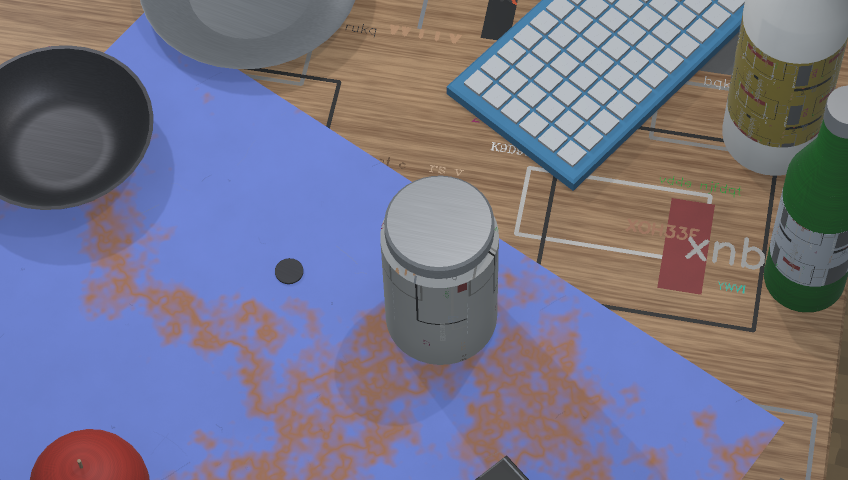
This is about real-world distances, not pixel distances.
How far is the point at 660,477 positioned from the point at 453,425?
151 mm

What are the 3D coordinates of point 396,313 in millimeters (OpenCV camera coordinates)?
(-19, 52, 1592)

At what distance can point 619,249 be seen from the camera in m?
1.681

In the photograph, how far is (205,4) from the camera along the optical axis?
5.883 ft

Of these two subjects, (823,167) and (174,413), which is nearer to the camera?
(823,167)

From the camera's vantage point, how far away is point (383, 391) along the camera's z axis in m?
1.626

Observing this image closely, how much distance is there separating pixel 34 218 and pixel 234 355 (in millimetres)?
194

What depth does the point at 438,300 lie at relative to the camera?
5.067ft

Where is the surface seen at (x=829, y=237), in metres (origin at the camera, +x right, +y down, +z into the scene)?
(0.279, -0.002, 1.556)

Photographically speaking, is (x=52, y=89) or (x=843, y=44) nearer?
(x=843, y=44)

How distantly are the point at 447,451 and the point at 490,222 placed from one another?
0.587 ft

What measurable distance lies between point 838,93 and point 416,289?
31.0cm

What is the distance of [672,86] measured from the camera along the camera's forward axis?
173.6 cm

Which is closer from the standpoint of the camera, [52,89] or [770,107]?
[770,107]

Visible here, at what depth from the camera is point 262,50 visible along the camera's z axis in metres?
1.761

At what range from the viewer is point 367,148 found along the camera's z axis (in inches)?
68.07

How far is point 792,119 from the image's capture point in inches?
64.68
